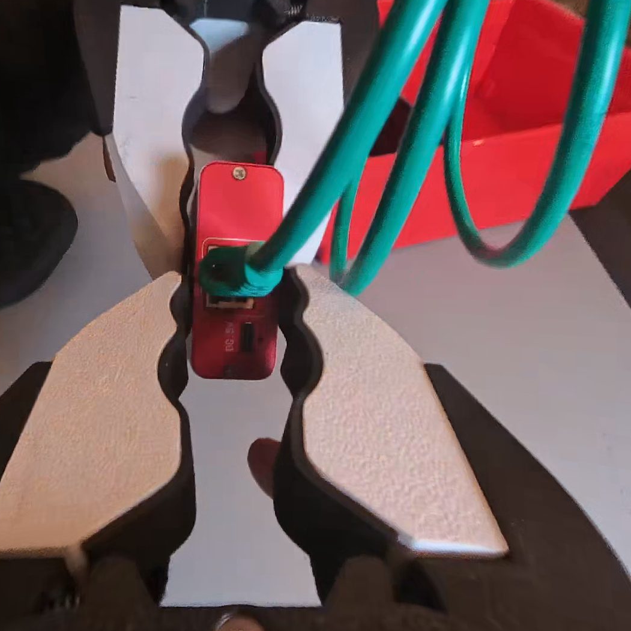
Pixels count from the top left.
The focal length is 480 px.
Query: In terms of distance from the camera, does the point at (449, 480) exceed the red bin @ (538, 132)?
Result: no
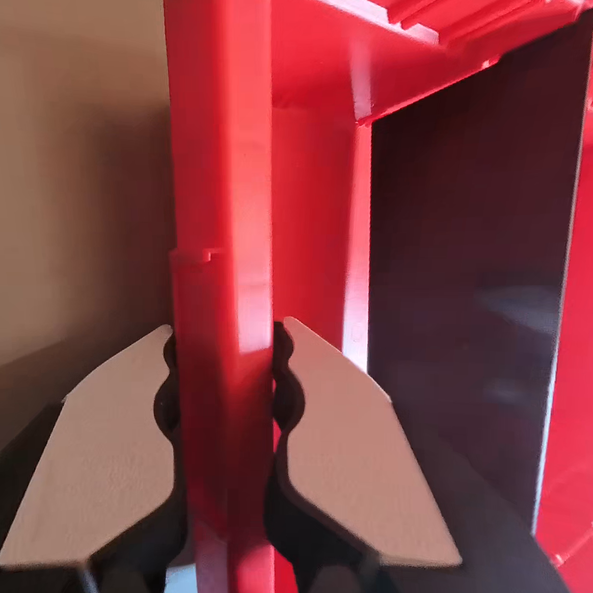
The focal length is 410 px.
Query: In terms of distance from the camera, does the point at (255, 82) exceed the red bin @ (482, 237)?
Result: no
